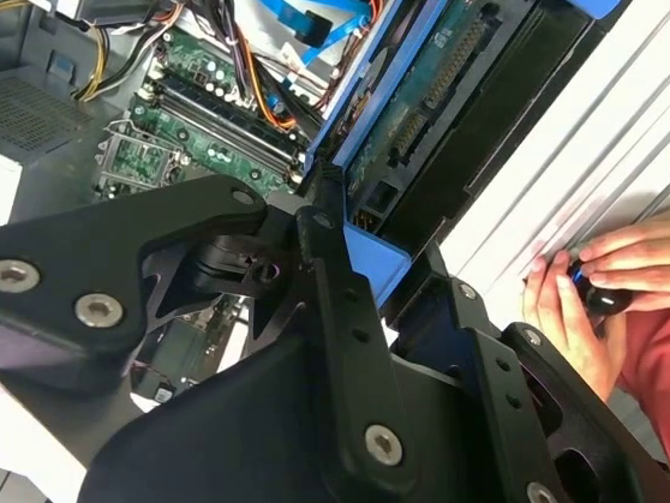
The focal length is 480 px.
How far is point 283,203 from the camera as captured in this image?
4.84 inches

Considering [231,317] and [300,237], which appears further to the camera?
[231,317]

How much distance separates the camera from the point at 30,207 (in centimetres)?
35.2

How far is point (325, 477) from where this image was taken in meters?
0.062

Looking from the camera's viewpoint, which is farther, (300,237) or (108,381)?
(300,237)

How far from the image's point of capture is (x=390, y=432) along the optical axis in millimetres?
66

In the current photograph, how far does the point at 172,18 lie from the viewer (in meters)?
0.372

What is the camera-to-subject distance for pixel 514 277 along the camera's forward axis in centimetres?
51.5

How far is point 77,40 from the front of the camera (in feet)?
1.347

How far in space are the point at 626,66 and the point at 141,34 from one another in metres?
0.421

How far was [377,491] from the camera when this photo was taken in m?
0.058

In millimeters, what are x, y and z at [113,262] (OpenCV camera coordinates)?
(-35, 2, 74)

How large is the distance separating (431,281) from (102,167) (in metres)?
0.428

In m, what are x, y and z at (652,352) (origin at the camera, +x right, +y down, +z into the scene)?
(0.460, 0.146, 0.685)

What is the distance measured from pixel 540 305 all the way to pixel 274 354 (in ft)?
1.521

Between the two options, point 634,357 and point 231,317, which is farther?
point 634,357

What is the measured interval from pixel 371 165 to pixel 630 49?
0.389 m

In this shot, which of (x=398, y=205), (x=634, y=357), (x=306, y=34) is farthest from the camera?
(x=634, y=357)

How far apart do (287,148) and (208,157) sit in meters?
0.079

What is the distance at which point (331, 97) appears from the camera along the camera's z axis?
0.354 meters

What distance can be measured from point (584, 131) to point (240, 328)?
40.1 centimetres

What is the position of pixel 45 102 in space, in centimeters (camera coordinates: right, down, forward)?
(-23.8, -12.2, 38.6)

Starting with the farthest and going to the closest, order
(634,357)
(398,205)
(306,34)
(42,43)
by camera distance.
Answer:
(634,357)
(42,43)
(306,34)
(398,205)
